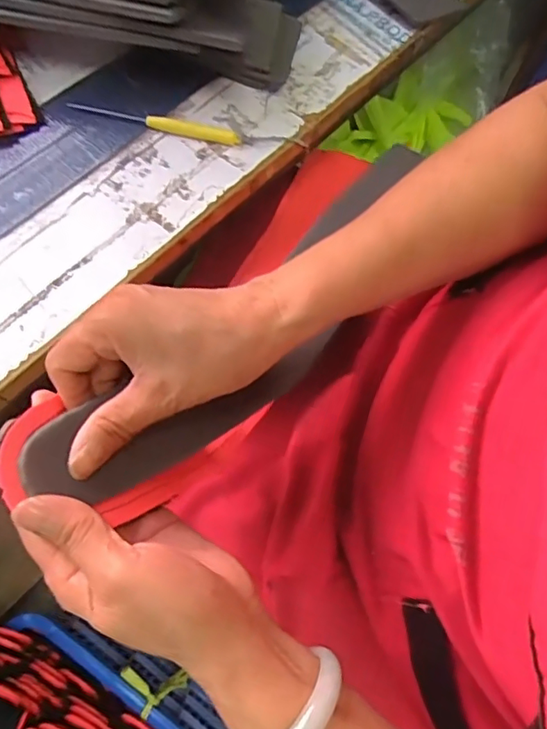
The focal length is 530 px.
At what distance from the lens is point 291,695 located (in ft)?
0.81

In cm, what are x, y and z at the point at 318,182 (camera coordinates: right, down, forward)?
(4.4, -17.8, 52.2)

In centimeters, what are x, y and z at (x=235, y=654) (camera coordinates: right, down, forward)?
(-1.7, 12.8, 23.6)

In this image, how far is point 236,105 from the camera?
17.69 inches

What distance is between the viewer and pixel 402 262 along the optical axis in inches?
11.49

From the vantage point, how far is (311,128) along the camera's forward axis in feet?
1.49

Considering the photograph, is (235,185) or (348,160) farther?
(348,160)

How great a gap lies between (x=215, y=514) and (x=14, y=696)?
36.3 centimetres

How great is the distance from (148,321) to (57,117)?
0.28 metres

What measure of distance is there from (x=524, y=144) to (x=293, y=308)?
0.547 ft

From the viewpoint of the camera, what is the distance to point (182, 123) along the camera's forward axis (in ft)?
1.41

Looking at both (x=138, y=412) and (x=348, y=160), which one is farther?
(x=348, y=160)

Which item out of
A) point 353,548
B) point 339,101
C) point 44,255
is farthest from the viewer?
point 339,101

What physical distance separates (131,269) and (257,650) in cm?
27.1

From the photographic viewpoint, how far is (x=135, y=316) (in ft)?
0.84

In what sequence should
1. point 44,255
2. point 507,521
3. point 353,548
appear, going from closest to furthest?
point 507,521
point 353,548
point 44,255

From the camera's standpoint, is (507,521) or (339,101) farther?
(339,101)

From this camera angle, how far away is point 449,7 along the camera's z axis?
1.617 ft

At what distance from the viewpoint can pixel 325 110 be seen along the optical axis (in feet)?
1.50

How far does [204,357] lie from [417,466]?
0.14 metres

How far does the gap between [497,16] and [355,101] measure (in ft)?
2.26

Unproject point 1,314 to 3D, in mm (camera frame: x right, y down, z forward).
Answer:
(-193, -35, 377)

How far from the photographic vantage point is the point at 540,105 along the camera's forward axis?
0.31m
